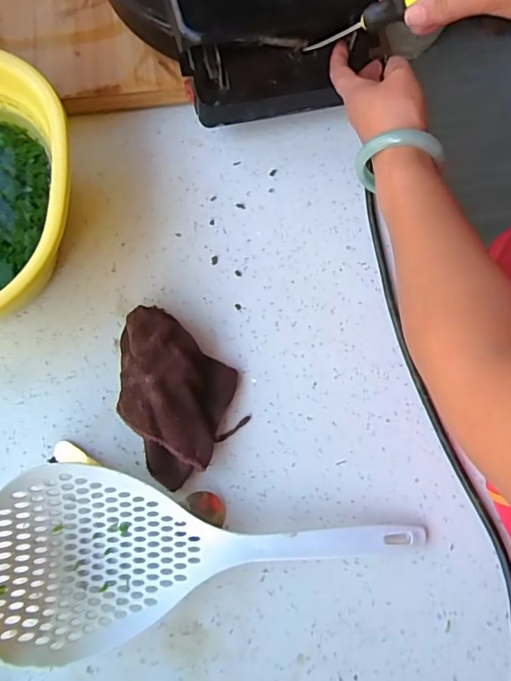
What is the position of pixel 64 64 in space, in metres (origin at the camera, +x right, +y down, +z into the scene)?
(-0.198, -0.287, 0.483)

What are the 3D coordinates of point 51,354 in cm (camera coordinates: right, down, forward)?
(-18.8, 1.3, 43.0)

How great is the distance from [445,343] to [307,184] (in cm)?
30.2

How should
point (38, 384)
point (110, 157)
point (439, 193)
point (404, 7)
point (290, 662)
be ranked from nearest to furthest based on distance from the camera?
point (439, 193), point (404, 7), point (290, 662), point (38, 384), point (110, 157)

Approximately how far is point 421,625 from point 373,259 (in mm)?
325

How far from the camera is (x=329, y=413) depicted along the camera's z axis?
0.421m

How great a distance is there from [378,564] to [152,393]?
0.237m

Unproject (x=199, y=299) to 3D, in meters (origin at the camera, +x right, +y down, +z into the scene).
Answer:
(-0.054, -0.040, 0.447)

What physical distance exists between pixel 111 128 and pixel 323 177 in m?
0.232

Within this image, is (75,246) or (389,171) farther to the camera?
(75,246)

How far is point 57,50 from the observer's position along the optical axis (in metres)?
0.485

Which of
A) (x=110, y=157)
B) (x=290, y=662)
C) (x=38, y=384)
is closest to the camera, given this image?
(x=290, y=662)

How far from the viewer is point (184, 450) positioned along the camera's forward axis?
383 mm

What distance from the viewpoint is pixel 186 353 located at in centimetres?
39.4

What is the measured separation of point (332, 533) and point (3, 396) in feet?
1.014

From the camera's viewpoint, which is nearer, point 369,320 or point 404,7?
point 404,7

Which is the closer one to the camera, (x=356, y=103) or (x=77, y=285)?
(x=356, y=103)

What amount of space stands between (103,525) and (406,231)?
1.083ft

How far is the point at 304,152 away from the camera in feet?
1.625

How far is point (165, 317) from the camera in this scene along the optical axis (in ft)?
1.330

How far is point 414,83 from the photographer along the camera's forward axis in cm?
34.7

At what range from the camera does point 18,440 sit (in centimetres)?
40.9

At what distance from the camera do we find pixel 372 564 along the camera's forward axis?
0.390m
